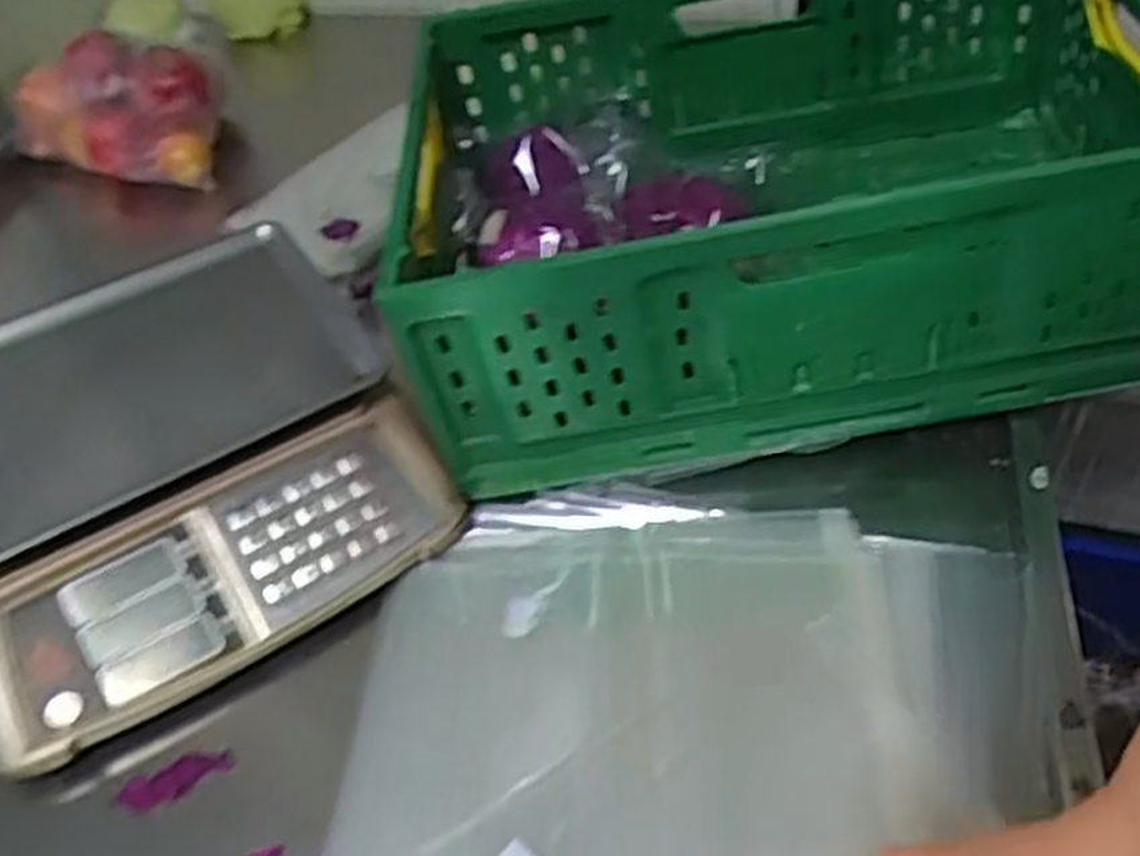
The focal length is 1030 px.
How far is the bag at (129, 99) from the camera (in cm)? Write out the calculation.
Opposite edges: (13, 103), (220, 103)
Real size ≈ 22.9 cm
Size in the image = 220 - 13 = 207 px
Distance from the camera = focal length * real size / size in the image = 1030 * 22.9 / 207 = 113.9 cm
